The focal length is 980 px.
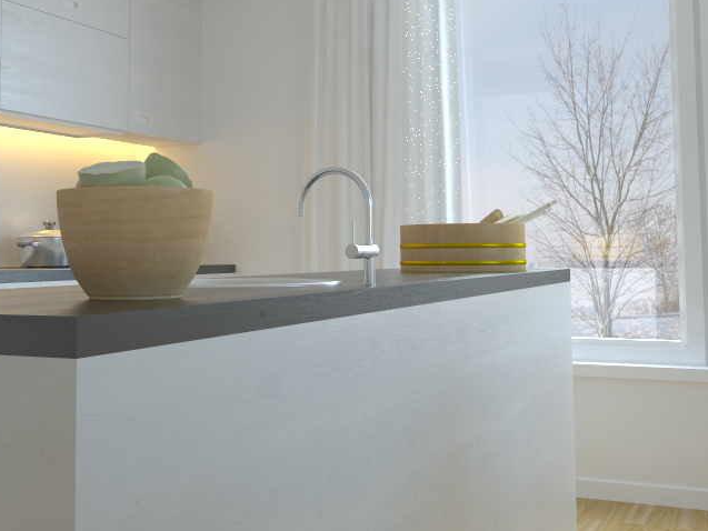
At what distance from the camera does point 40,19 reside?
3.76 meters

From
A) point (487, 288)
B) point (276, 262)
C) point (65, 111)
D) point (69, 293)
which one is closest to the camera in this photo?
point (69, 293)

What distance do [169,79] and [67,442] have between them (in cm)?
386

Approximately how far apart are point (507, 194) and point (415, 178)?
413 mm

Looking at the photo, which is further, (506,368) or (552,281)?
(552,281)

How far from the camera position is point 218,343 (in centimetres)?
117

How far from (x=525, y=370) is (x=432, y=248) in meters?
0.48

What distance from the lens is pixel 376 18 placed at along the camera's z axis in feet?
14.4

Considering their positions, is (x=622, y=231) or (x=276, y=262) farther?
(x=276, y=262)

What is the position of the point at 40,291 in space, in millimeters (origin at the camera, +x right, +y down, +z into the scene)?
(-494, 41, 1536)

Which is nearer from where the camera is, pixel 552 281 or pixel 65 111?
pixel 552 281

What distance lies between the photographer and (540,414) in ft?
8.93

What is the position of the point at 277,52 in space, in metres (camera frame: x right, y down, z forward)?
(-0.37, -1.03, 4.68)

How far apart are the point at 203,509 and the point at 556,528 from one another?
194cm

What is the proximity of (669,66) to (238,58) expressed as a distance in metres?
2.00

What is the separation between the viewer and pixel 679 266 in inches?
160

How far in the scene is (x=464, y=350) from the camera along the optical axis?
208cm

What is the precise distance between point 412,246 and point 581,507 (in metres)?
1.65

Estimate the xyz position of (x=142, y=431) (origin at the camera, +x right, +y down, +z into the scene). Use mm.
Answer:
(-219, 172, 1029)

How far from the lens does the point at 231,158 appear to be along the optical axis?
4.79 meters

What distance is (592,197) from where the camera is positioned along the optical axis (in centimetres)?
421

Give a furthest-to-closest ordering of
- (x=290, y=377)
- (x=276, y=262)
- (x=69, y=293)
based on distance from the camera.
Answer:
(x=276, y=262), (x=69, y=293), (x=290, y=377)

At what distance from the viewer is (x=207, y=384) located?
115cm
